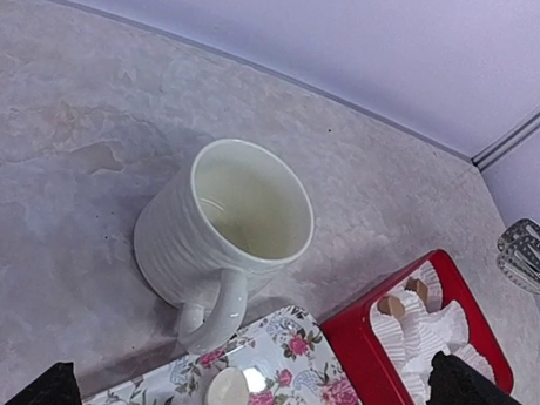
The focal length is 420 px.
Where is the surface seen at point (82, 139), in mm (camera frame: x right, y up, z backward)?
(-146, 49, -299)

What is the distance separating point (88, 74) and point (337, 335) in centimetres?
30.8

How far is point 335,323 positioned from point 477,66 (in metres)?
0.53

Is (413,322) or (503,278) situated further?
(503,278)

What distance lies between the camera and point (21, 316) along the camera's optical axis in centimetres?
20.9

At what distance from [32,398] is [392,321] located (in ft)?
1.07

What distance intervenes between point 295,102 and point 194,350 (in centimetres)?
36.1

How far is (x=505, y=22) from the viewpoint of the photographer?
542 mm

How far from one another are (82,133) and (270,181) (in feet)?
0.50

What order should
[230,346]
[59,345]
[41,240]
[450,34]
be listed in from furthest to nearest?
[450,34], [230,346], [41,240], [59,345]

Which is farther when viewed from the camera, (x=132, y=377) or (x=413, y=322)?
(x=413, y=322)

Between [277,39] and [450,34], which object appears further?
[450,34]

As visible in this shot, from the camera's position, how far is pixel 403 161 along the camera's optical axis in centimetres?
60.7

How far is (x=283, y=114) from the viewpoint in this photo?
1.583 feet

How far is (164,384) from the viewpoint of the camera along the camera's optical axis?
23.4cm

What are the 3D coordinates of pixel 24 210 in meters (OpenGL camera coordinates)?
(-0.162, -0.007, -0.242)

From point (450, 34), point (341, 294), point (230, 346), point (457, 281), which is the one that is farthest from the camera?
point (450, 34)

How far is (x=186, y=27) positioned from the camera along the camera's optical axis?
0.46 metres

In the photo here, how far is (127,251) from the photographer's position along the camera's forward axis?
0.28m

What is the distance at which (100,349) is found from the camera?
229 mm

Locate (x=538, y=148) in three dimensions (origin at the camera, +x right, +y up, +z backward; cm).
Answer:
(59.6, 11.2, -78.4)

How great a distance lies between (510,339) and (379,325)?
34.2cm

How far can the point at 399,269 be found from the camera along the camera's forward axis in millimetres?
455
